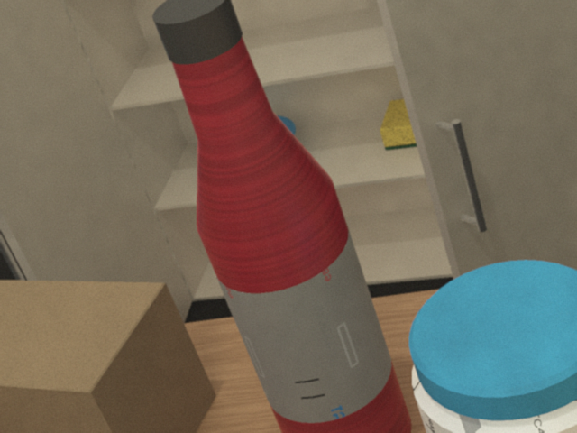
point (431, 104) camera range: 52.7 inches
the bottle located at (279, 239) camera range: 17.8 inches
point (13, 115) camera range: 60.8 inches
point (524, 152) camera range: 58.2 inches
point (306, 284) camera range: 18.3 inches
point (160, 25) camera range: 16.6 inches
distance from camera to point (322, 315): 18.7 inches
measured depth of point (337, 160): 74.2 inches
